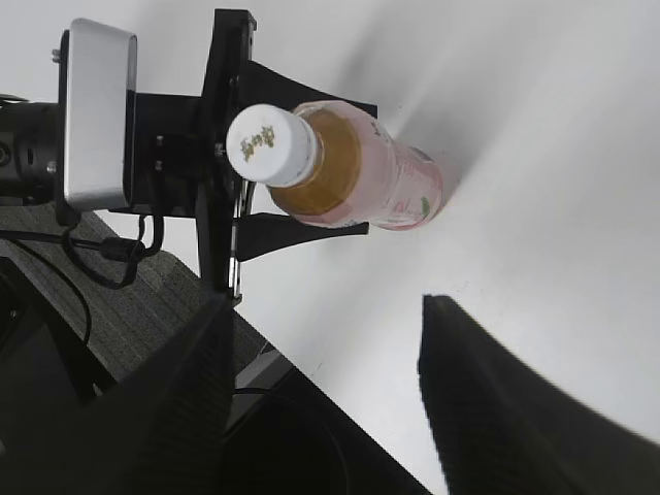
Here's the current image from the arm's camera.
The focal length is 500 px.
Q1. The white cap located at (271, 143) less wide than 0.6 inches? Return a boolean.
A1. false

